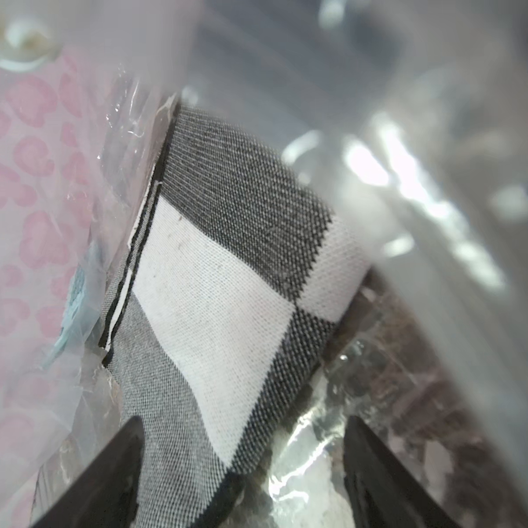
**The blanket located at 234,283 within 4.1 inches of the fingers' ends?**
Yes.

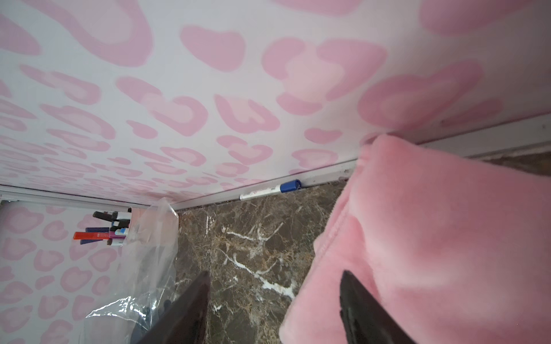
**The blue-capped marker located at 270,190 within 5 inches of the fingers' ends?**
No.

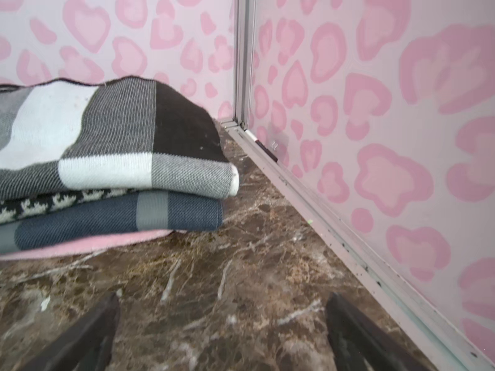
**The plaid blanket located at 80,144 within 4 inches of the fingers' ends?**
No.

